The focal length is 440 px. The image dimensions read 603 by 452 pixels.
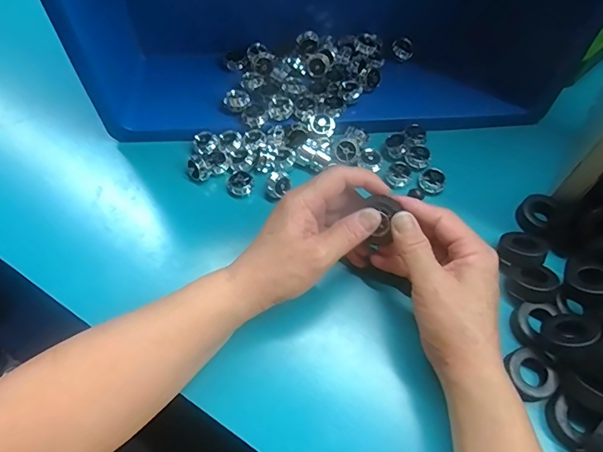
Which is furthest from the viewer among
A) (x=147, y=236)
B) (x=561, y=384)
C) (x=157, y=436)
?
(x=157, y=436)

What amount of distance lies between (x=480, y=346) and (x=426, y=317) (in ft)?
0.121

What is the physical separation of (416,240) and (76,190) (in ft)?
1.056

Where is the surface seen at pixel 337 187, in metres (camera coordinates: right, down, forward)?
(0.027, -0.029, 0.327)

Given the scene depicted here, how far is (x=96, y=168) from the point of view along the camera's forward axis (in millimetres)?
434

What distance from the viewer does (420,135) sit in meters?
0.452

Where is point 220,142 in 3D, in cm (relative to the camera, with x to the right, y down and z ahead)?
(-8.1, -8.4, 43.7)

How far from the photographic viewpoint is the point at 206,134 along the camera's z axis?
0.440m

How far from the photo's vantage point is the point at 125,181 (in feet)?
1.398

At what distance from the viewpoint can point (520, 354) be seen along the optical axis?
0.341 meters

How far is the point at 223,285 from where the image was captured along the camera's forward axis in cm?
31.4

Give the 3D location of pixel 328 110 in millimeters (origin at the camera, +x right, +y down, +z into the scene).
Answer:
(27, -117, 443)

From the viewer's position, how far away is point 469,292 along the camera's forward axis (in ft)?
0.953

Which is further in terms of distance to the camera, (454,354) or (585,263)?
(585,263)

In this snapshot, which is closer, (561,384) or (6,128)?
(561,384)

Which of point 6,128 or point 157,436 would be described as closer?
point 6,128

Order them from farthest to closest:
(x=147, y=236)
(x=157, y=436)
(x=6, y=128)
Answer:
(x=157, y=436) → (x=6, y=128) → (x=147, y=236)

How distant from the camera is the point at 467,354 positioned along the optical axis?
0.280 meters

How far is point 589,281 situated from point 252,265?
0.897 feet

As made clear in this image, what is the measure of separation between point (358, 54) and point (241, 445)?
0.475 m

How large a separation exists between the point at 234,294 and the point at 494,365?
0.178 meters

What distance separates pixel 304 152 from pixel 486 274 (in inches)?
8.18

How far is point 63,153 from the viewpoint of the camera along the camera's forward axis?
44.1cm
